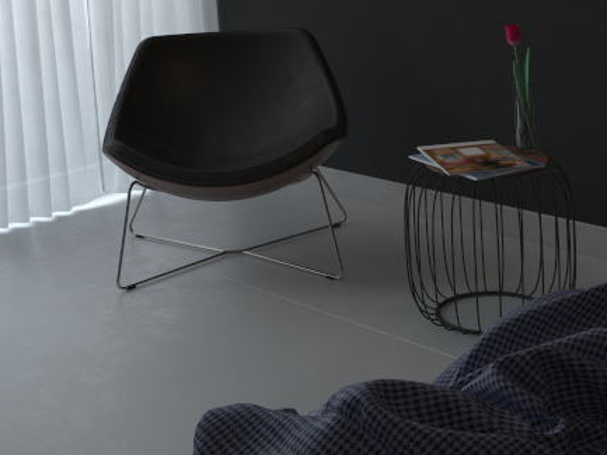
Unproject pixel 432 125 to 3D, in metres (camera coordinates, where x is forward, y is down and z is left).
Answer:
(4.27, -0.35, -0.44)

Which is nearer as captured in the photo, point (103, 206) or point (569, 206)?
point (569, 206)

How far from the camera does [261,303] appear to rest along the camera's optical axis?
3.68 meters

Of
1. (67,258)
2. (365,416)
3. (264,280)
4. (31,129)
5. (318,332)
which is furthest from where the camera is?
(31,129)

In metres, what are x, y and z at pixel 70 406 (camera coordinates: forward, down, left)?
(3.08, 0.43, 0.56)

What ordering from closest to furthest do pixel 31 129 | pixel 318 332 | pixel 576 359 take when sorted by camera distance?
pixel 576 359 → pixel 318 332 → pixel 31 129

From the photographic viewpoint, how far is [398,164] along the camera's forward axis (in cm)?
444

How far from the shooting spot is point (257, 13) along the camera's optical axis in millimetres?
4804

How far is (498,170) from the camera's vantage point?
3235 millimetres

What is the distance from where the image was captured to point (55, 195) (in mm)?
4644

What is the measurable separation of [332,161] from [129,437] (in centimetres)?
199

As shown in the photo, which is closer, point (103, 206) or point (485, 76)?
point (485, 76)

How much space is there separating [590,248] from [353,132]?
3.40 ft

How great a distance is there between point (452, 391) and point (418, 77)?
284 centimetres

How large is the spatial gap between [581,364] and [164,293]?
7.60ft

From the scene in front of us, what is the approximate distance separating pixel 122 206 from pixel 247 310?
1253 mm

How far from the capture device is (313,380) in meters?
3.16

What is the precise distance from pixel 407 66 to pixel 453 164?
3.50 ft

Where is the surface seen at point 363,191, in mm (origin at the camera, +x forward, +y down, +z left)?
(4595, -136, -220)

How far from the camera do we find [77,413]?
3038 millimetres

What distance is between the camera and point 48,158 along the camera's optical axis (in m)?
4.54

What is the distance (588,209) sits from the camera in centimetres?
389

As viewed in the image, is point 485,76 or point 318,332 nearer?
point 318,332
